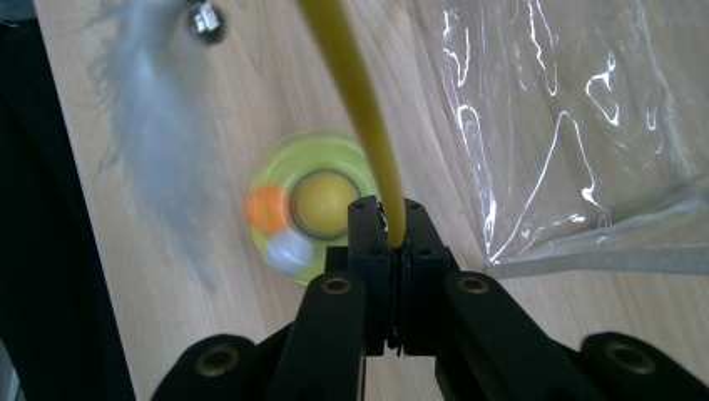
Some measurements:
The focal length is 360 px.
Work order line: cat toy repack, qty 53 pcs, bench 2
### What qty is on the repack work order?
53 pcs

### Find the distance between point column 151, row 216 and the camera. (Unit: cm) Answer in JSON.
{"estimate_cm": 23.3}

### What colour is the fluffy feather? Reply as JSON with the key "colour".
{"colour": "white"}

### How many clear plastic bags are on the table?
Just one

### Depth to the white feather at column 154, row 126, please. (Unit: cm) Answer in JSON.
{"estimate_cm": 23.9}

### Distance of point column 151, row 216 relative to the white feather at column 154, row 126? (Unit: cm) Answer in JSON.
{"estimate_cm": 6.0}

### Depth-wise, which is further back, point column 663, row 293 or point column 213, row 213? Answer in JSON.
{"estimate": "point column 663, row 293"}

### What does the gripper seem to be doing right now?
It's holding a long, thin, flexible strip between its jaws over the table.

